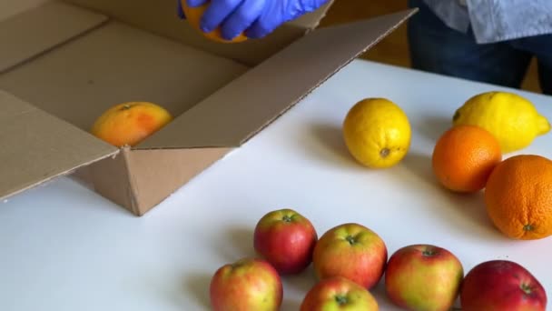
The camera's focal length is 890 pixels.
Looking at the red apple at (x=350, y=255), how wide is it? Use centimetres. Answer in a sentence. The breadth of the red apple at (x=350, y=255) is about 6.8 centimeters.
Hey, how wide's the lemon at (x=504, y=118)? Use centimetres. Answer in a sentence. The lemon at (x=504, y=118) is approximately 6.5 centimeters in width.
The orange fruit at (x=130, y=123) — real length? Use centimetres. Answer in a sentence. The span of the orange fruit at (x=130, y=123) along its longest direction is 8.7 centimeters.
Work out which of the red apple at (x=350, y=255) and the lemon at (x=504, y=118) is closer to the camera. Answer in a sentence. Between the red apple at (x=350, y=255) and the lemon at (x=504, y=118), the one closer to the camera is the red apple.
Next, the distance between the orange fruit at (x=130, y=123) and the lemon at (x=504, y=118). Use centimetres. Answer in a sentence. The direct distance between the orange fruit at (x=130, y=123) and the lemon at (x=504, y=118) works out to 40.6 centimeters.
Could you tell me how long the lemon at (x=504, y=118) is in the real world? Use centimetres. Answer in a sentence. The real-world length of the lemon at (x=504, y=118) comes to approximately 10.0 centimeters.
